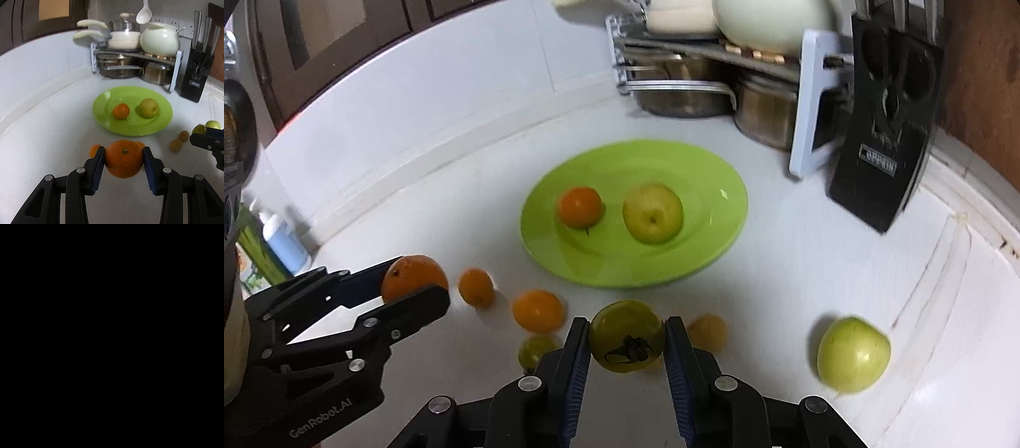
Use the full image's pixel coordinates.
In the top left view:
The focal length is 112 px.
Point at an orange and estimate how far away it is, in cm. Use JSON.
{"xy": [123, 158], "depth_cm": 9.9}
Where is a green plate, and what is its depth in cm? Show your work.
Location: (103, 98)
Edge pixels: (92, 107), (172, 115)
Size in the image = sqrt((172 - 92)^2 + (115 - 107)^2) = 80 px
Physical size ≈ 21.7 cm
Depth = focal length * physical size / size in the image = 112 * 21.7 / 80 = 30.4 cm
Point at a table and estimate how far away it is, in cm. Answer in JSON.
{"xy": [33, 143], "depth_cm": 21.8}
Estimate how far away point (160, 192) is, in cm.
6.3
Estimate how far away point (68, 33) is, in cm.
32.2
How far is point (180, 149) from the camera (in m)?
0.207
